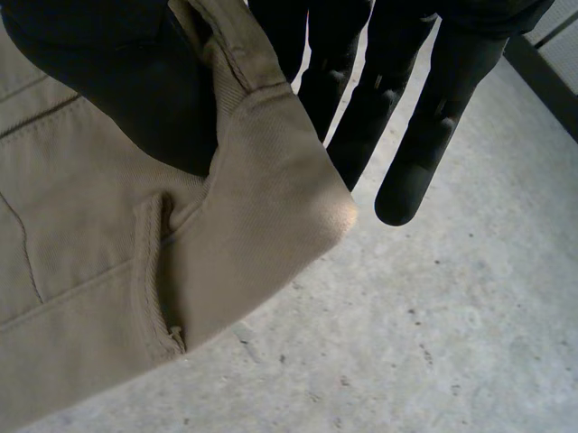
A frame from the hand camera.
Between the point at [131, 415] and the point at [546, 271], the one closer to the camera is the point at [131, 415].
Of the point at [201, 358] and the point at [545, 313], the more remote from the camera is the point at [545, 313].
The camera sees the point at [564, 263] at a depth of 0.871 m.
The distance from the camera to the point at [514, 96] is 1.068 m.
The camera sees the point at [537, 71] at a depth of 1.074 m.
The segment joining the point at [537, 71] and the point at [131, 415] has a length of 1.339 m.
